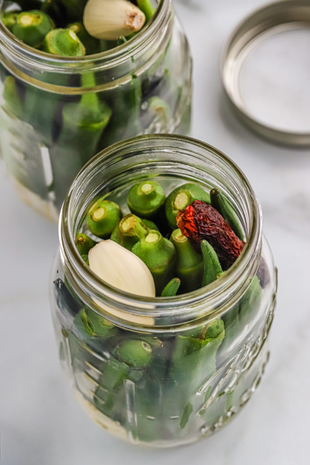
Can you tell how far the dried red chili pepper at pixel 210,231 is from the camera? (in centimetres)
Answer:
33 cm
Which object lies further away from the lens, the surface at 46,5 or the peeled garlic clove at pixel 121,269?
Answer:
The surface at 46,5
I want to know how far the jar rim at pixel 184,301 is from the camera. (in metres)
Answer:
0.30 m
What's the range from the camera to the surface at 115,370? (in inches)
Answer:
13 in
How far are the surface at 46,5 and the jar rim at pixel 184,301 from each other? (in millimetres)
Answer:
172 mm
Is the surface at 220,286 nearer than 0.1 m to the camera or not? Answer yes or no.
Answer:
No
